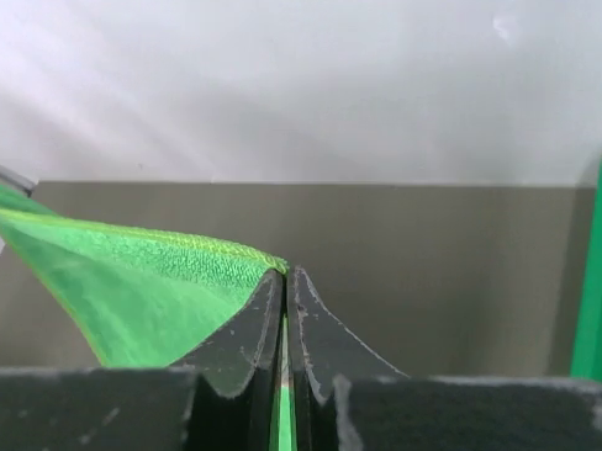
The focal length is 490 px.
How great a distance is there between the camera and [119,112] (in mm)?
477

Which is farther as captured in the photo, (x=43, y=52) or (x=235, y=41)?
(x=43, y=52)

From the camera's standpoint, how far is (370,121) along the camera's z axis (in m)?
0.368

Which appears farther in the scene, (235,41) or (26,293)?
(26,293)

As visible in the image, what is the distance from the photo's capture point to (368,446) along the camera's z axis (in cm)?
3.1

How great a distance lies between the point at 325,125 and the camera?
0.390 m

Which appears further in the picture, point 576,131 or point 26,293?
point 26,293

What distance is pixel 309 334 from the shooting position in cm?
9.3

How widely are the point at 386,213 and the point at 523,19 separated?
0.212 meters

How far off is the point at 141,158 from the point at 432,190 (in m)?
0.342

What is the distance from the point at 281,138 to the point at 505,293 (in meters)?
0.223

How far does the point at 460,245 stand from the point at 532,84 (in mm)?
142

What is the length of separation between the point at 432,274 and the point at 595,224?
0.127 m

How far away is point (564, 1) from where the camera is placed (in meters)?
0.231

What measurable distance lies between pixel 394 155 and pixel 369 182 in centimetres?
5.8

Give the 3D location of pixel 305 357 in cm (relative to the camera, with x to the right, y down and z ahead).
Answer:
(0.1, 2.2, 8.2)

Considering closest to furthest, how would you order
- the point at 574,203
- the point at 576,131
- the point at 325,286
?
the point at 576,131 < the point at 574,203 < the point at 325,286

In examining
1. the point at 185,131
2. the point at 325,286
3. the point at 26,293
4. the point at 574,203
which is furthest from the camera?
the point at 26,293

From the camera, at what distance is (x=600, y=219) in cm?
28.9

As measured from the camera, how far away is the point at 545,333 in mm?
330

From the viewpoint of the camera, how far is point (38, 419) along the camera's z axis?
3.2cm

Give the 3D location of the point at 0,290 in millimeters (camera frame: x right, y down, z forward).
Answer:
(-425, 92, 677)

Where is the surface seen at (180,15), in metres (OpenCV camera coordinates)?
(-0.081, -0.142, 0.320)
